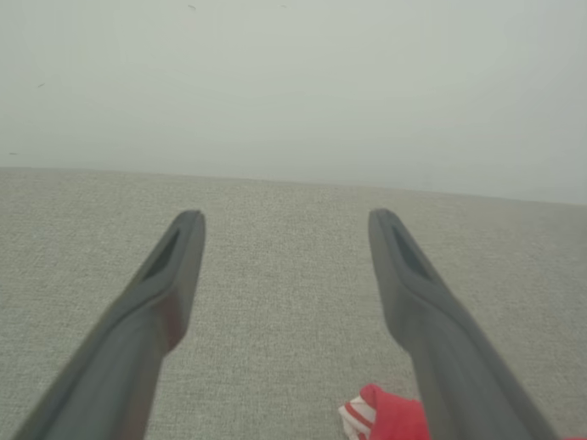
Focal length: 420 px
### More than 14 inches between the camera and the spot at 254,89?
Yes.

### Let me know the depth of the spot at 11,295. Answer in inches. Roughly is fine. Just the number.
11

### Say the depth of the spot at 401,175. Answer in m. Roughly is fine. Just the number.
0.66

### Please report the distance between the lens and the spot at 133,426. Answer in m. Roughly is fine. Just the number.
0.07

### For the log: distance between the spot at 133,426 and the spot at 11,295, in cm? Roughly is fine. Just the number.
28

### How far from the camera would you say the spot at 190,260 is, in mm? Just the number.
92

